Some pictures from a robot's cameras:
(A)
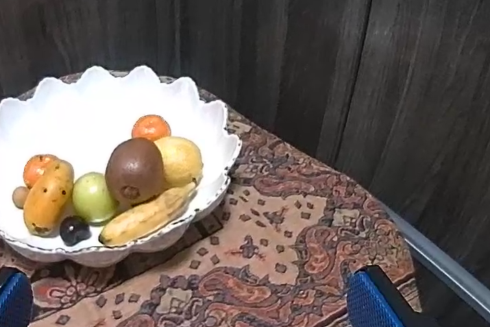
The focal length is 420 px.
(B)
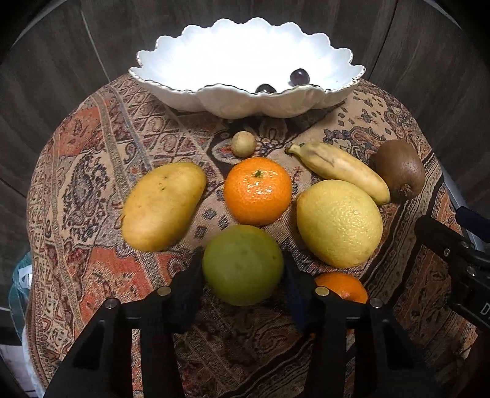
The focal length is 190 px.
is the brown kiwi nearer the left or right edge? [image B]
right

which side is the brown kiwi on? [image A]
left

